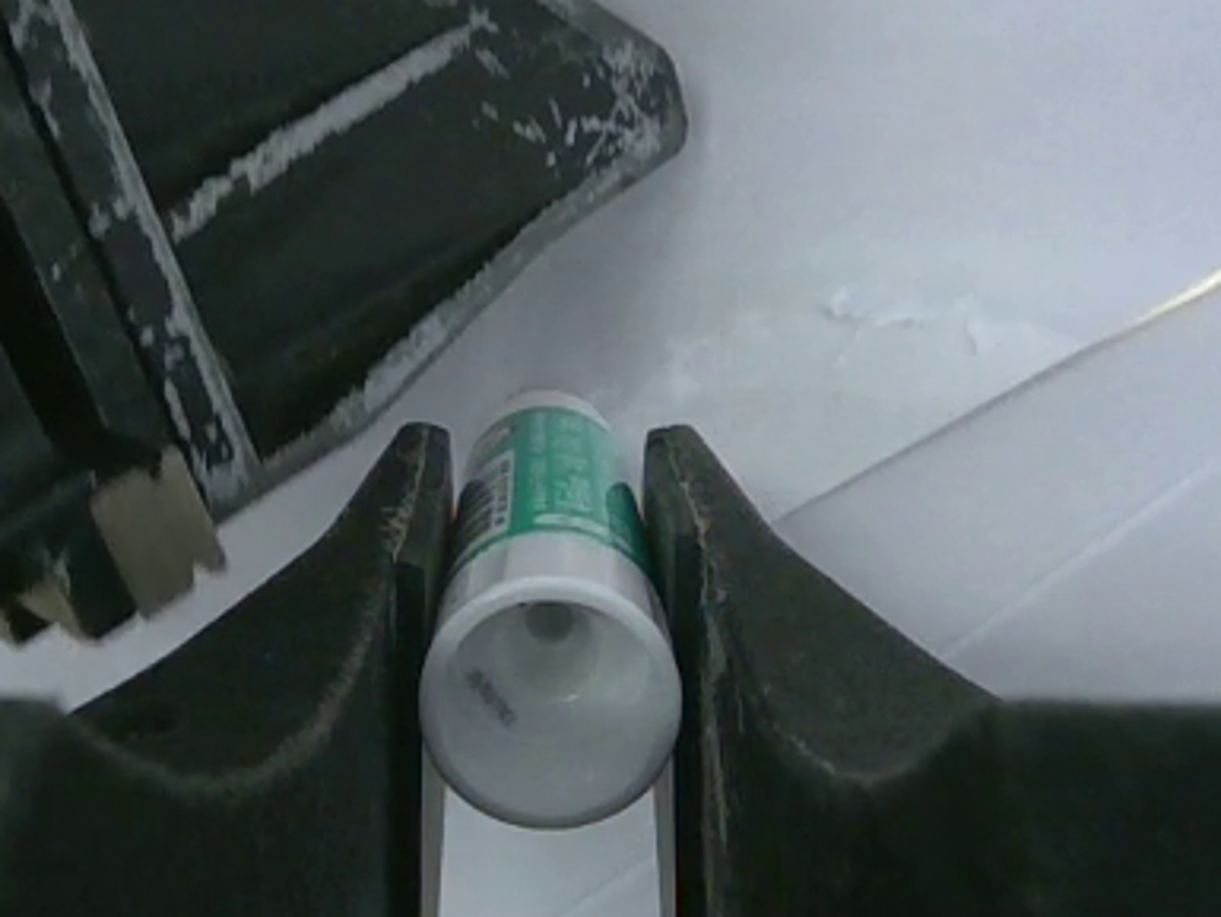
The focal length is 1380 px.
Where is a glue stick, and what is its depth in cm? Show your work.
Position in the image: (547, 674)
Endpoints: (448, 589), (668, 637)
Size in the image = √((668 − 448)² + (637 − 589)²) = 225 px
Real size ≈ 1.8 cm
Distance = focal length × real size ÷ size in the image = 1380 × 1.8 ÷ 225 = 11.0 cm
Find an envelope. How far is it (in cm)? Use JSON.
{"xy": [1079, 87], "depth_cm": 16.8}
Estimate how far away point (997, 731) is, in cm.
4.1
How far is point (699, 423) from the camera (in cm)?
17.5
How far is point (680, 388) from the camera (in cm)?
17.5
